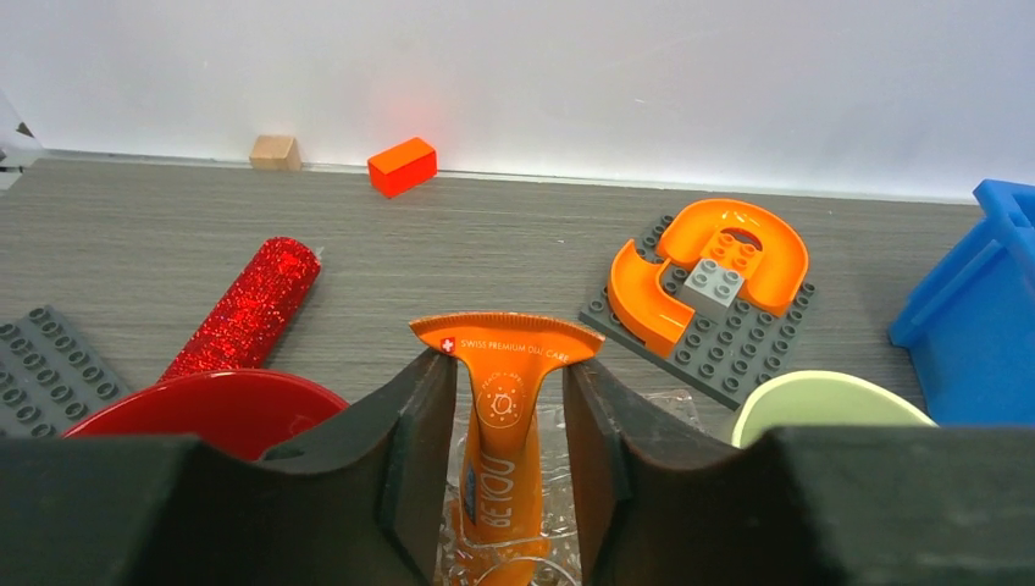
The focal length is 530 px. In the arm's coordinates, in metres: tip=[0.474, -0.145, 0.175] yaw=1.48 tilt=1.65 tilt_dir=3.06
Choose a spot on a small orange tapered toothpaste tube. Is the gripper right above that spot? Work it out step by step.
Small orange tapered toothpaste tube: pixel (512, 347)
Spot straight below the gripper: (485, 547)
Error right in the image ≈ 0.000 m
Error up in the image ≈ -0.011 m, after correcting for the viewing angle (in raw pixels, the point is above the landing spot)
Image right, in the arm's axes = (cos(yaw), sin(yaw)) = (cos(1.48), sin(1.48)) = (0.091, 0.996)
Image up, in the arm's axes = (-sin(yaw), cos(yaw)) = (-0.996, 0.091)
Move = error right × image right + error up × image up = 0.000 × (0.091, 0.996) + (-0.011) × (-0.996, 0.091) = (0.011, -0.001) m
Goal = tip + move = (0.474, -0.145) + (0.011, -0.001) = (0.485, -0.146) m
Length of the move = √(0.011² + (-0.001)²) = 0.011 m
Lined up (within 0.02 m)? 0.011 < 0.02, so yes
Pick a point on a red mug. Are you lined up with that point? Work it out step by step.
Red mug: pixel (245, 408)
Spot straight below the gripper: (485, 547)
Error right in the image ≈ -0.079 m
Error up in the image ≈ -0.003 m
Image right, in the arm's axes = (cos(yaw), sin(yaw)) = (cos(1.48), sin(1.48)) = (0.091, 0.996)
Image up, in the arm's axes = (-sin(yaw), cos(yaw)) = (-0.996, 0.091)
Move = error right × image right + error up × image up = -0.079 × (0.091, 0.996) + (-0.003) × (-0.996, 0.091) = (-0.004, -0.079) m
Goal = tip + move = (0.474, -0.145) + (-0.004, -0.079) = (0.470, -0.224) m
Length of the move = √((-0.004)² + (-0.079)²) = 0.079 m
Lined up (within 0.02 m)? 0.079 ≥ 0.02, so no
